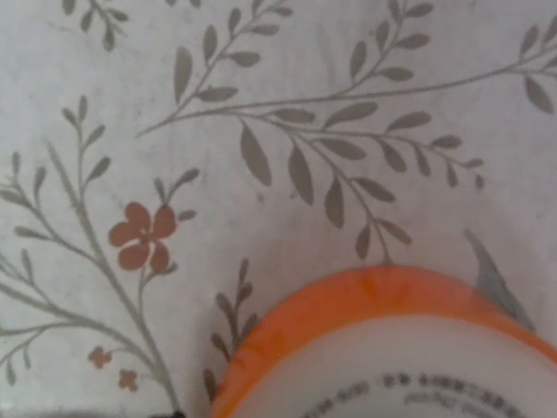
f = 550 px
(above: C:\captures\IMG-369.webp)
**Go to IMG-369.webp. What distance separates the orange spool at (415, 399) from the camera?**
I'd estimate 8.2 centimeters.

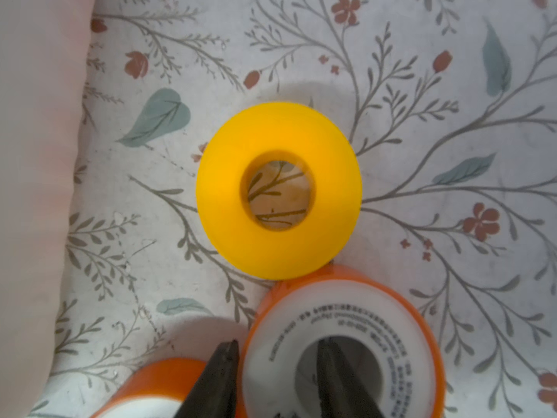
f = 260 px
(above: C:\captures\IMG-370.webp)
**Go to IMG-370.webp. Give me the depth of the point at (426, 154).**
Maybe 11.7 centimeters.

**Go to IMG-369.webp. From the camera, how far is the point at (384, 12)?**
Somewhere near 10.1 centimeters.

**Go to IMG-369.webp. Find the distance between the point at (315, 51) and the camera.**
The point at (315, 51) sits about 10.2 centimeters away.

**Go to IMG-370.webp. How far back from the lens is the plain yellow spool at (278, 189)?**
Close to 11.6 centimeters.

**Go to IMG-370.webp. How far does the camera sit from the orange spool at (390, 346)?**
Approximately 8.3 centimeters.

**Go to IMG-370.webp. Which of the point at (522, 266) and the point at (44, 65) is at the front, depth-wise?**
Pretty sure it's the point at (44, 65).

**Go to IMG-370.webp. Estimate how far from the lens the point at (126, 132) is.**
Its depth is about 11.7 centimeters.

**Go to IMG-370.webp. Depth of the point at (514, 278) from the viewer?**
11.6 centimeters, roughly.

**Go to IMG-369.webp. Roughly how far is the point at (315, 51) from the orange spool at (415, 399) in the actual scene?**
I get 5.8 centimeters.

